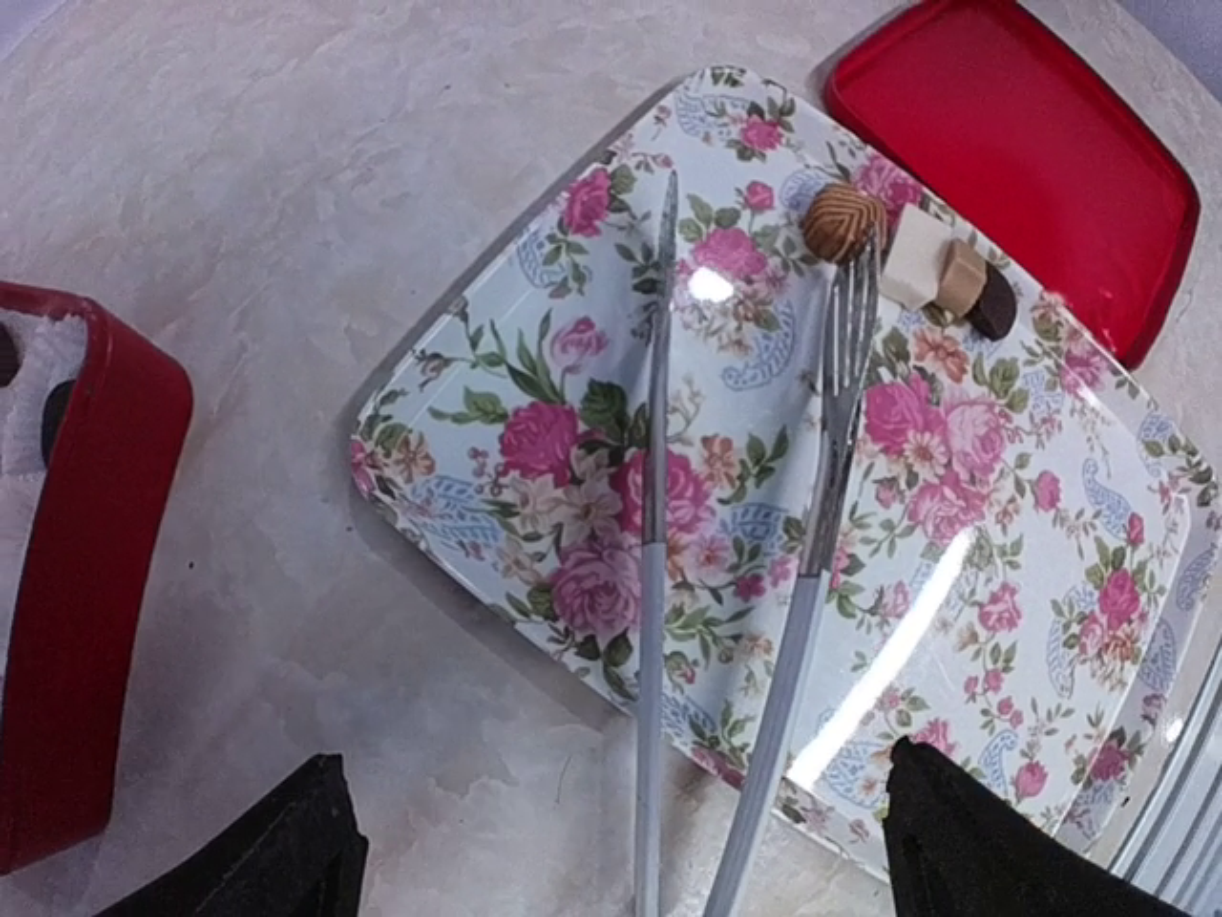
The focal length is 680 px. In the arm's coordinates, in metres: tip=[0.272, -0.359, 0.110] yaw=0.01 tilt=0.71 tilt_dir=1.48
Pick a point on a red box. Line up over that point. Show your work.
Red box: at (128, 409)
Spot straight below the gripper: (591, 714)
Gap right in the picture ≈ -0.138 m
Gap up in the picture ≈ 0.083 m
Picture right, in the arm's axes = (cos(yaw), sin(yaw)) = (cos(0.01), sin(0.01)) = (1.000, 0.010)
Picture up, in the arm's axes = (-sin(yaw), cos(yaw)) = (-0.010, 1.000)
Move = gap right × picture right + gap up × picture up = -0.138 × (1.000, 0.010) + 0.083 × (-0.010, 1.000) = (-0.139, 0.082) m
Target = tip + move = (0.272, -0.359) + (-0.139, 0.082) = (0.133, -0.277) m
Length of the move = √((-0.139)² + 0.082²) = 0.161 m
Lined up to begin with (within 0.02 m)? 0.161 ≥ 0.02, so no
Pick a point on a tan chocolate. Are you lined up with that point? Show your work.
Tan chocolate: at (961, 285)
Spot straight below the gripper: (591, 714)
Gap right in the picture ≈ 0.129 m
Gap up in the picture ≈ 0.135 m
Picture right, in the arm's axes = (cos(yaw), sin(yaw)) = (cos(0.01), sin(0.01)) = (1.000, 0.010)
Picture up, in the arm's axes = (-sin(yaw), cos(yaw)) = (-0.010, 1.000)
Move = gap right × picture right + gap up × picture up = 0.129 × (1.000, 0.010) + 0.135 × (-0.010, 1.000) = (0.128, 0.136) m
Target = tip + move = (0.272, -0.359) + (0.128, 0.136) = (0.400, -0.223) m
Length of the move = √(0.128² + 0.136²) = 0.187 m
Lined up (within 0.02 m)? 0.187 ≥ 0.02, so no
